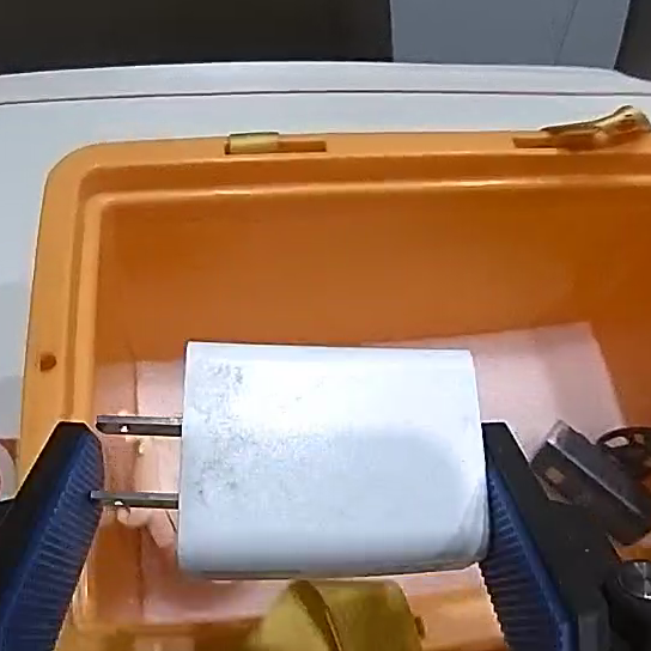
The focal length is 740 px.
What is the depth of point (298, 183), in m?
0.289
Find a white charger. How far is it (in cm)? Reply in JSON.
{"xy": [324, 461], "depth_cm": 10.1}
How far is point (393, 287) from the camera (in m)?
0.344
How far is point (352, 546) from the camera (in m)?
0.097
